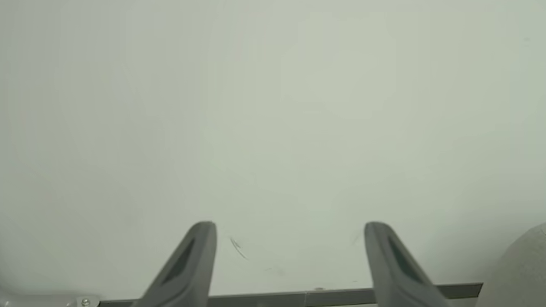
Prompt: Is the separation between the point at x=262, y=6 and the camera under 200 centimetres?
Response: Yes

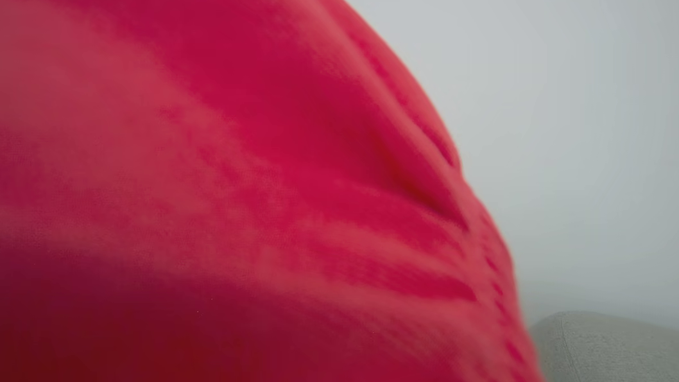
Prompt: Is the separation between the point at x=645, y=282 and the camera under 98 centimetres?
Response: Yes

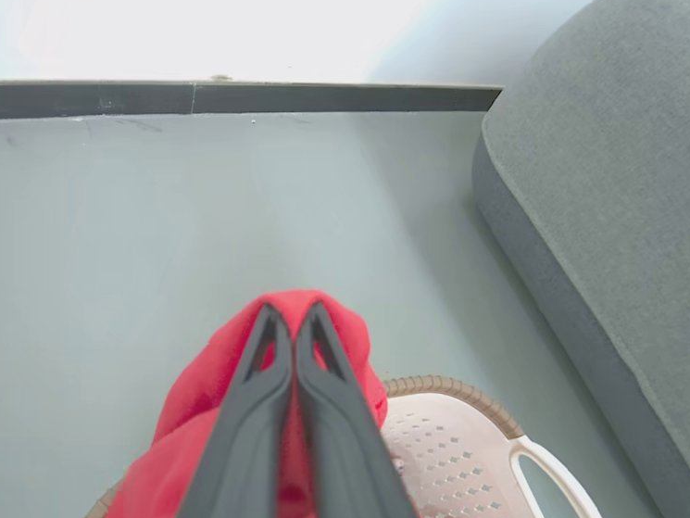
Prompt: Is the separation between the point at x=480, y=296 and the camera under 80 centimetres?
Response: Yes

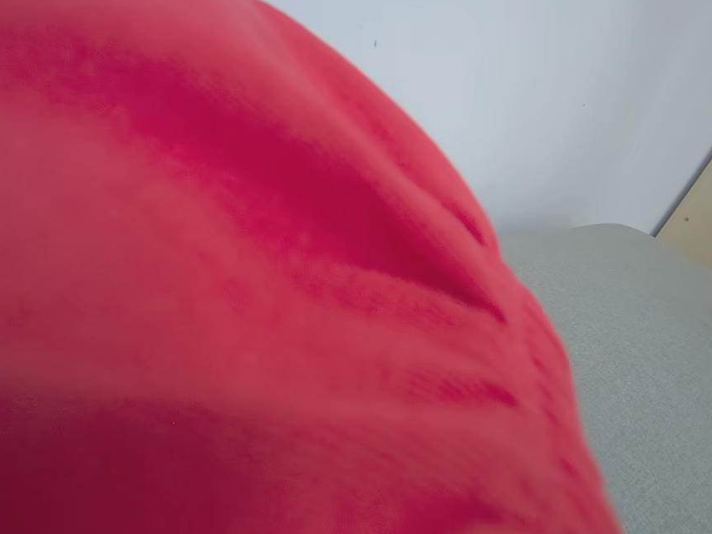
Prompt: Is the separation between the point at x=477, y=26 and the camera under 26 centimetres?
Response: No

